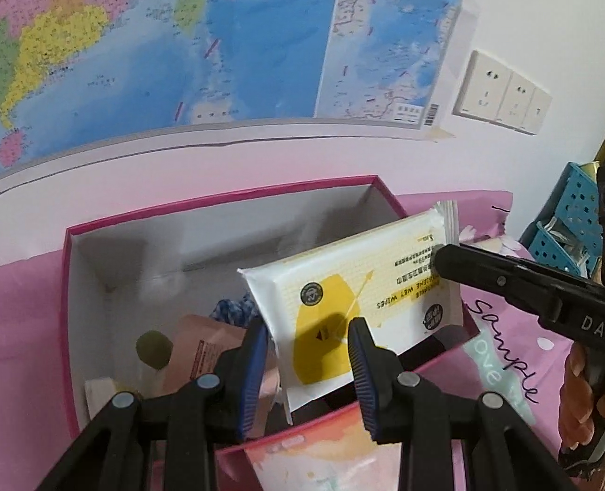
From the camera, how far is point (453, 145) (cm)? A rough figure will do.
32 centimetres.
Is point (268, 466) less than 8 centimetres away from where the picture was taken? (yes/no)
No.
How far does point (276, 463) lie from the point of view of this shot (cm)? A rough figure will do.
14 centimetres.
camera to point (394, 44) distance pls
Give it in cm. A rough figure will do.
20 centimetres.
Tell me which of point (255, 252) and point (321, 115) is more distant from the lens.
Point (255, 252).
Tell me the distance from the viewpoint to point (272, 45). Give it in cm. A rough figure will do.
18 centimetres.
